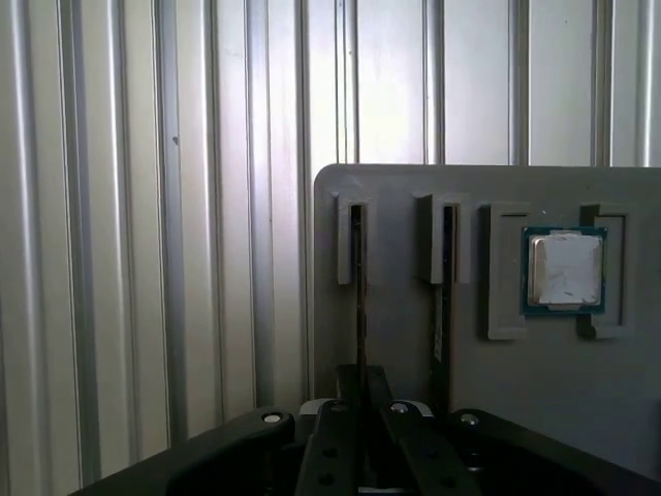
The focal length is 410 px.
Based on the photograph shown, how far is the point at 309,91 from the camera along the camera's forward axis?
7.03 inches

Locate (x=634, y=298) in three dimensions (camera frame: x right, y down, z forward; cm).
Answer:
(13.0, 2.0, 17.3)

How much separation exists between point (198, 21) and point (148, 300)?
0.405ft

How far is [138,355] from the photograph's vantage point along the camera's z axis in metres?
0.180

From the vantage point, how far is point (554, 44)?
7.18 inches

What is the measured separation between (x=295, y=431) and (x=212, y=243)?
97 mm

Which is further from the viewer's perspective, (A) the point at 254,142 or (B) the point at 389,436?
(A) the point at 254,142

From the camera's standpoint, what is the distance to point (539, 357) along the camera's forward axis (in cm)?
18.1

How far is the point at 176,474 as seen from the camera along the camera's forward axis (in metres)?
0.082

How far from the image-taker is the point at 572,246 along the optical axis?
167 mm

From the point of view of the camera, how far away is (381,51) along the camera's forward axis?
0.588 feet

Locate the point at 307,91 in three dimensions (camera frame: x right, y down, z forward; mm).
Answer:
(-10, -71, 179)

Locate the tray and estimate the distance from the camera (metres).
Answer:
[403,311], 0.177 metres

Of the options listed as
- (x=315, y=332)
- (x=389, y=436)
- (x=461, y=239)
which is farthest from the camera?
(x=315, y=332)

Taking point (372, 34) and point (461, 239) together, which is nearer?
point (461, 239)

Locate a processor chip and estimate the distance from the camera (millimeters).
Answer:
[565,269], 168 millimeters

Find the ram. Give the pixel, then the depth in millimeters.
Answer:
(358, 300), 170 millimeters

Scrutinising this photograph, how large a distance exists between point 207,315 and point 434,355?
0.101 meters

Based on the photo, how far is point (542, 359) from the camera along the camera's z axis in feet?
0.595

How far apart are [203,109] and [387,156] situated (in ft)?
0.272
